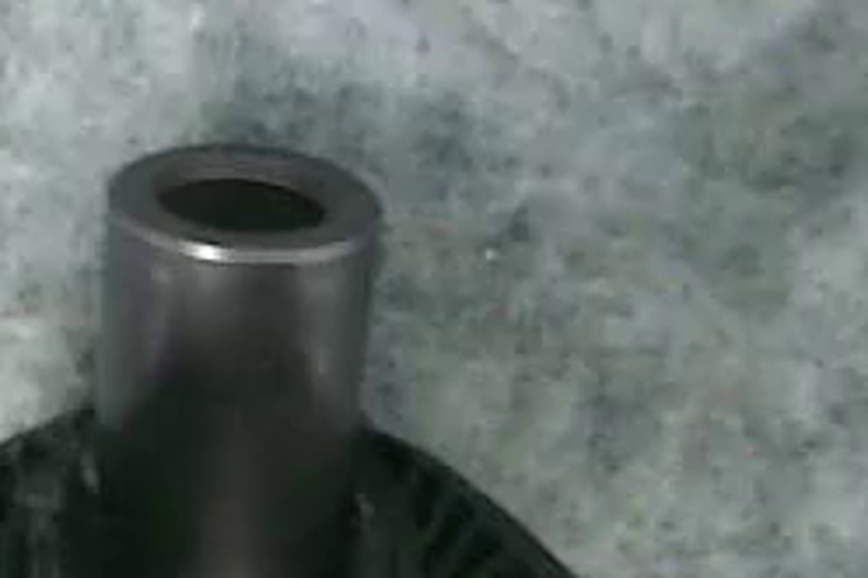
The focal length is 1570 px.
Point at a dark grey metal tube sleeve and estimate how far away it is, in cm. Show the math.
Location: (239, 250)
Endpoints: (101, 406), (362, 429)
Span in the image = sqrt((362 - 101)**2 + (429 - 406)**2) = 262 px
Real span ~ 1.8 cm
Depth = focal length * real span / span in the image = 1570 * 1.8 / 262 = 10.8 cm
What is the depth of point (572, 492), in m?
0.126
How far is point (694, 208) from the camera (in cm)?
12.0
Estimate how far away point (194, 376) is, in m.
0.102
